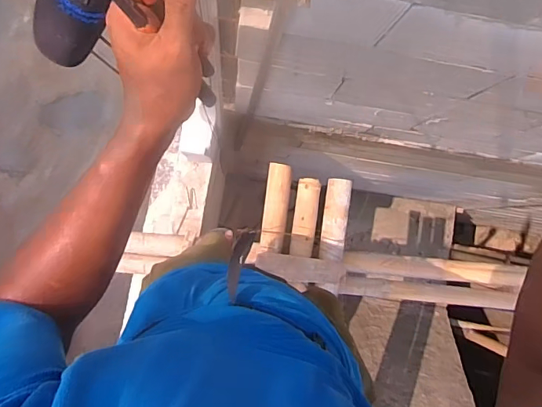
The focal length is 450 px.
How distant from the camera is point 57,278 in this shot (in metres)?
0.403

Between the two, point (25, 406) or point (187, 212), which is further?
point (187, 212)

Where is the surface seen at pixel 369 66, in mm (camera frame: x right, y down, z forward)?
(233, -328, 1045)

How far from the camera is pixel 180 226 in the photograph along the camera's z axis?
1670 mm

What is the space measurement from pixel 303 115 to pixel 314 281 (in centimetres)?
59.6

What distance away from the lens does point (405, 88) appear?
3.812 ft

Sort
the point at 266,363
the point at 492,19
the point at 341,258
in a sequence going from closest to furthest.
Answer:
the point at 266,363, the point at 492,19, the point at 341,258

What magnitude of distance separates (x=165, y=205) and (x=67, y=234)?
1.554 m

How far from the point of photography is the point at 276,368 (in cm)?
38.1

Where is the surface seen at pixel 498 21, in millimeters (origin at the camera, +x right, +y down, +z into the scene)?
(385, -309, 739)

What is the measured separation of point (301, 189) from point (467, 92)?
621mm

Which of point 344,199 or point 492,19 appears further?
point 344,199

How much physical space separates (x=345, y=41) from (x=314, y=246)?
82.8cm

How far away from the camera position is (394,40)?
2.885 ft

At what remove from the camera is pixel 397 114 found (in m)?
1.387

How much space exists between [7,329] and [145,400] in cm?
15.0

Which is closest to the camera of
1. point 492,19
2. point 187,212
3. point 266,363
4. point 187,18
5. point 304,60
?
point 187,18

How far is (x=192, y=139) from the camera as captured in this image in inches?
59.53

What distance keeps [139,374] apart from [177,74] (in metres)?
0.219

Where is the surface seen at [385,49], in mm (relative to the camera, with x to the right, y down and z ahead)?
(243, -328, 928)

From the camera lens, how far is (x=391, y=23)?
81.6cm

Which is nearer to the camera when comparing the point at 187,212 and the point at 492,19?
the point at 492,19

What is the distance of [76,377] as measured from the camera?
0.944ft
